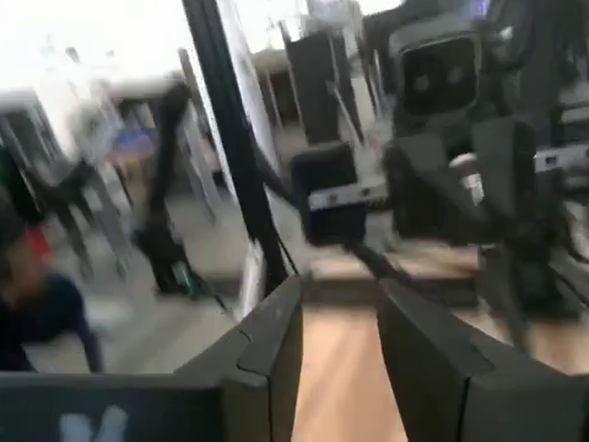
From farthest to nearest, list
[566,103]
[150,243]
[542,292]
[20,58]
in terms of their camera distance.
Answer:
1. [20,58]
2. [150,243]
3. [542,292]
4. [566,103]

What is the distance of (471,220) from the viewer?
160 millimetres

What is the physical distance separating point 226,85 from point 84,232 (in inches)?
151.94

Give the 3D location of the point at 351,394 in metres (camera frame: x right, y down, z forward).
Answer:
(0.062, 0.188, 0.427)

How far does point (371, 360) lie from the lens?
472 millimetres

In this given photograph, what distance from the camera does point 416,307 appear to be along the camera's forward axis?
8.4cm

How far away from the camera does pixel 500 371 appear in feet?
0.189

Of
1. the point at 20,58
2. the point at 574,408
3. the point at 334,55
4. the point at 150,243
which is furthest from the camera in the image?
the point at 20,58

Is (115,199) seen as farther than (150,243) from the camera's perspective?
Yes

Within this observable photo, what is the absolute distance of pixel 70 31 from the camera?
3.703 metres

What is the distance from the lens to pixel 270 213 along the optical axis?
23.32 inches

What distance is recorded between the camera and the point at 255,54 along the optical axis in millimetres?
4091

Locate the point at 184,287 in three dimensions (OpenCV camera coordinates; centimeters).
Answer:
(-20.7, 12.6, 75.0)

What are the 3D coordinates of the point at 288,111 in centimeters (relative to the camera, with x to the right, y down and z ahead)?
(-5.9, -119.0, 431.5)

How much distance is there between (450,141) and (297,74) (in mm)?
3295

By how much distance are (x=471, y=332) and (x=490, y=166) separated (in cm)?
13.6

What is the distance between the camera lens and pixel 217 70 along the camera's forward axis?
53.0 centimetres

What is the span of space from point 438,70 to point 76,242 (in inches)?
161.36

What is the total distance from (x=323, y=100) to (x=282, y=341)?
3.421 meters

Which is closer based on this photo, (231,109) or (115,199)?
(231,109)

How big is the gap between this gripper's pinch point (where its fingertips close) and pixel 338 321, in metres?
0.476

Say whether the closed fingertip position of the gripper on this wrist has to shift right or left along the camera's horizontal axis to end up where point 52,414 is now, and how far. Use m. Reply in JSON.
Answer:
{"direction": "left", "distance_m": 0.034}

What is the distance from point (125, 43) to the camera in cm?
392.6

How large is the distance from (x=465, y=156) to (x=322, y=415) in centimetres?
31.3

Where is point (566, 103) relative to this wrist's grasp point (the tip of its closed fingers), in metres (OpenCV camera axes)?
(0.130, -0.080, 0.095)

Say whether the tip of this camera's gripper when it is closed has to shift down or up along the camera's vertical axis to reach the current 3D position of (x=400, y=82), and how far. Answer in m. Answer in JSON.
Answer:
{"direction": "up", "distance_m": 0.098}

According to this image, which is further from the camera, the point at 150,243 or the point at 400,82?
the point at 150,243
